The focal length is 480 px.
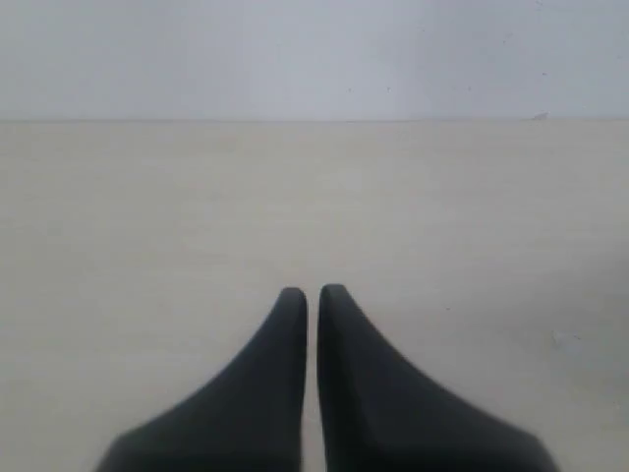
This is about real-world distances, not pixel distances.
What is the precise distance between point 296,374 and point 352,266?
13.46 inches

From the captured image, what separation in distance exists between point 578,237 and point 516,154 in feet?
0.562

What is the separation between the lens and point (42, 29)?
0.598 m

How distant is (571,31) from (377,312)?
490 mm

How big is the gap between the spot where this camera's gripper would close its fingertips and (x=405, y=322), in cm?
25.7

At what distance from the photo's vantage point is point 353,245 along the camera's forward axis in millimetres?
441

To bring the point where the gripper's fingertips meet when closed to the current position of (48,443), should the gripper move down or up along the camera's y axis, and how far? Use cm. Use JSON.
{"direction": "down", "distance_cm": 10.2}

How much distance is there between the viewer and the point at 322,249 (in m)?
0.437

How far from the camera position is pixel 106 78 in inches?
25.22

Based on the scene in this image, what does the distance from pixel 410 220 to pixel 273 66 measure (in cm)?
29.9

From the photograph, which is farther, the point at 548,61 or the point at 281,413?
the point at 548,61

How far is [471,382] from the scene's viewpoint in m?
0.319

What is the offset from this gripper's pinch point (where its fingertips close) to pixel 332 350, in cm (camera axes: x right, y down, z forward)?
(0.2, -0.7, -3.1)

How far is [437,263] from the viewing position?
0.422 metres

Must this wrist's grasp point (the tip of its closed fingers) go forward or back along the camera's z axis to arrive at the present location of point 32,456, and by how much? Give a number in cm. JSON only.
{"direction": "forward", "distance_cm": 15.8}

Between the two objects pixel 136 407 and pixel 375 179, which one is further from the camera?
pixel 375 179

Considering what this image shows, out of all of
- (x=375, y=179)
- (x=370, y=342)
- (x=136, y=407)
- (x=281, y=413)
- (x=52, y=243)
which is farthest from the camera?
(x=375, y=179)

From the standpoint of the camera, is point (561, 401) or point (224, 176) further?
point (224, 176)

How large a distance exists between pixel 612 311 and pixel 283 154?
374 mm

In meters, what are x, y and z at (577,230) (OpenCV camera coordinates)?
(0.252, 0.016, 0.465)

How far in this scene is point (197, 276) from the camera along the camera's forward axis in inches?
15.93

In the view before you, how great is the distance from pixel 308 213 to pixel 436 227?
0.126 metres

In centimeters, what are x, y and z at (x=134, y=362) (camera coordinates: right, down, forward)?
(-12.2, 10.1, 33.3)

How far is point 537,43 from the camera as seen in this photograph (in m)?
0.636

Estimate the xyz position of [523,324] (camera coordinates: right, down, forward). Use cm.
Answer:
(15.6, 8.2, 36.2)

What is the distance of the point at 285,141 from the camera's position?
627 mm

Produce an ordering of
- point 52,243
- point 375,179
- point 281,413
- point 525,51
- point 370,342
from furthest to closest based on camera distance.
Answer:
point 525,51, point 375,179, point 52,243, point 370,342, point 281,413
